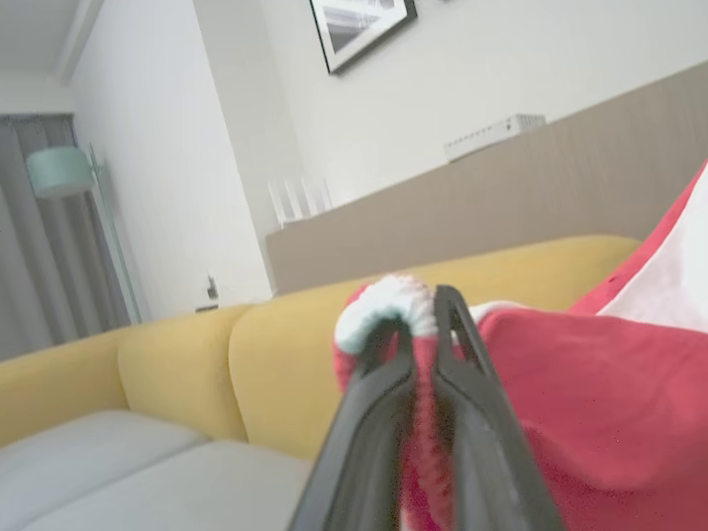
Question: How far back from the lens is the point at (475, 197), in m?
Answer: Roughly 1.02 metres from the viewpoint.

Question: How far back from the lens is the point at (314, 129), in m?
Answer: Roughly 1.86 metres from the viewpoint.

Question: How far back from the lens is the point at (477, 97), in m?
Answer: Roughly 1.28 metres from the viewpoint.

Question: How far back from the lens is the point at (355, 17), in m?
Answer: Roughly 1.52 metres from the viewpoint.

